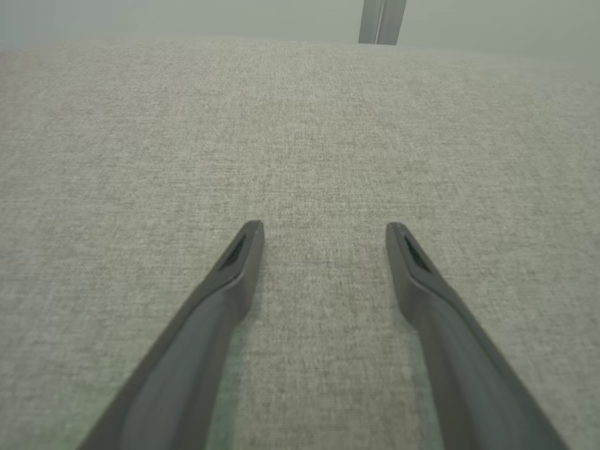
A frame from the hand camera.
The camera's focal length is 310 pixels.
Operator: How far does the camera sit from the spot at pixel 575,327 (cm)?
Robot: 9.1 centimetres
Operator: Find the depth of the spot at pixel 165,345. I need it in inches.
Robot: 2.6 inches
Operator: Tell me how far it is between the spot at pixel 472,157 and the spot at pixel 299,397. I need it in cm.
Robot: 13.2 centimetres
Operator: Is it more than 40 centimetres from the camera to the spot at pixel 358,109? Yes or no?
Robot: no
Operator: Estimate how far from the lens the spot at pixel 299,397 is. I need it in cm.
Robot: 8.1 centimetres
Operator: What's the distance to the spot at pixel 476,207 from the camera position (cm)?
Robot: 12.2 centimetres
